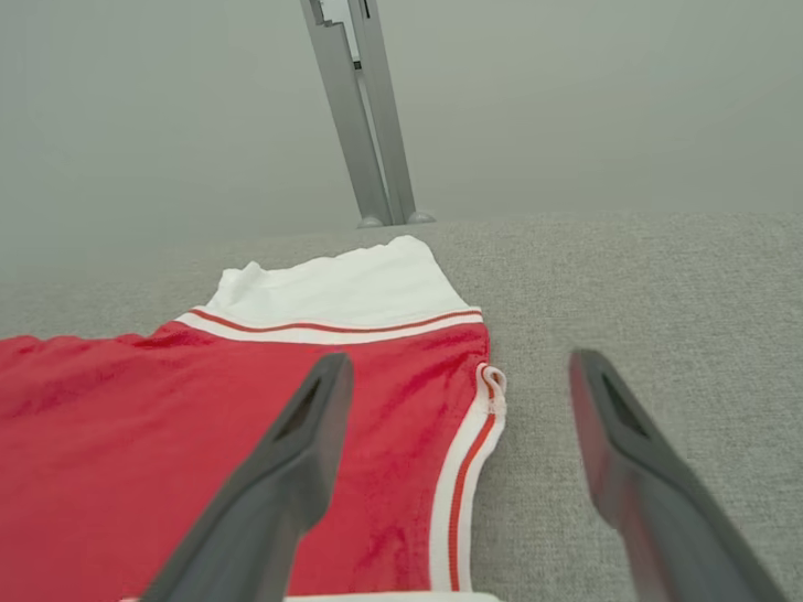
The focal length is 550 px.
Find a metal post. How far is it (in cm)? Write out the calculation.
Pixel: (343, 78)
Endpoints: (322, 83), (388, 68)
Span in pixels = √((388 − 322)² + (83 − 68)²) = 68 px
Physical span ≈ 7.8 cm
Depth = focal length × physical span / span in pixels = 550 × 7.8 / 68 = 63.1 cm
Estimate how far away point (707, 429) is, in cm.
20.0
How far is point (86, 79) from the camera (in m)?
0.647
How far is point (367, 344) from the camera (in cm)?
25.9
